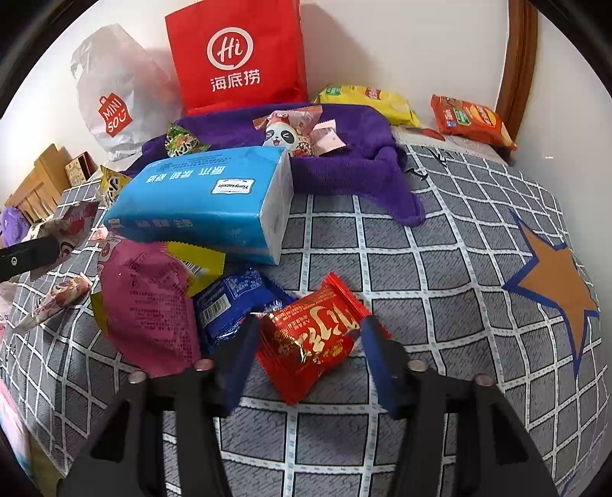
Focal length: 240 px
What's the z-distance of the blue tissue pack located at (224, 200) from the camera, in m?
0.133 m.

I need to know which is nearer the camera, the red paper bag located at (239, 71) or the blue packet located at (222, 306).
The blue packet.

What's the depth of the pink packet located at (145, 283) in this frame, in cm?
10.8 cm.

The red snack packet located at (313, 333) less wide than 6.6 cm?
Yes.

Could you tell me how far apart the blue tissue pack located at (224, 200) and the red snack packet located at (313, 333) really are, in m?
0.093 m.

